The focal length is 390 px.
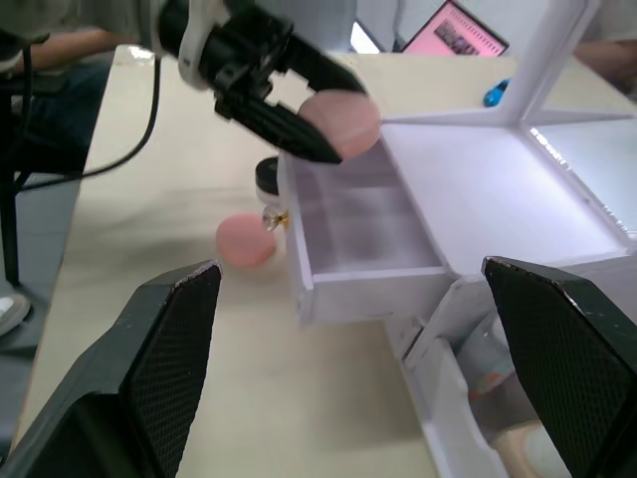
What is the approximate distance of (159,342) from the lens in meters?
0.064

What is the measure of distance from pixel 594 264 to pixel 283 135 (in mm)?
200

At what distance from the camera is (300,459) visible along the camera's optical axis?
0.253 meters

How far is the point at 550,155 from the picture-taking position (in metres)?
0.292

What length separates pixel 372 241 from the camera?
0.285 meters

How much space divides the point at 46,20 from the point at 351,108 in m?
0.199

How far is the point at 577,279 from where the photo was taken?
7.7 centimetres

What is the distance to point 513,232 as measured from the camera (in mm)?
241

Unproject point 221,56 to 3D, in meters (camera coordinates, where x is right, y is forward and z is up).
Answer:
(-0.058, 0.235, 0.108)

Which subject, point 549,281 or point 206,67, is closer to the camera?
point 549,281

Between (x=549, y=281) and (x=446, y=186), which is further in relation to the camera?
(x=446, y=186)

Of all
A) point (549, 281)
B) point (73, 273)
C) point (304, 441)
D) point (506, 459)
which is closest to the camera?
point (549, 281)

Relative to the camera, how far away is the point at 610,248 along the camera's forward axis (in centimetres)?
23.6

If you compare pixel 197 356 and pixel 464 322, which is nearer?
pixel 197 356

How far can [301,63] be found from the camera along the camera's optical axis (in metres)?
0.275

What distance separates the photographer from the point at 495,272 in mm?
101

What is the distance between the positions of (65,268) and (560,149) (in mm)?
414

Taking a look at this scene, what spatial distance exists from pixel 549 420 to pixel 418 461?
0.220 m

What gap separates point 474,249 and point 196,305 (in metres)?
0.187

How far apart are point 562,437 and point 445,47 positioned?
126.5 centimetres

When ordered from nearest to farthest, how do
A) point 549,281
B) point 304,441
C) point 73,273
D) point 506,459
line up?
point 549,281, point 506,459, point 304,441, point 73,273

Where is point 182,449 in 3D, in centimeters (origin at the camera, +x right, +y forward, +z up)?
(-2.5, 7.3, -4.0)

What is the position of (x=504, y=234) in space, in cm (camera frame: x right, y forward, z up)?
(11.4, 23.9, 0.1)
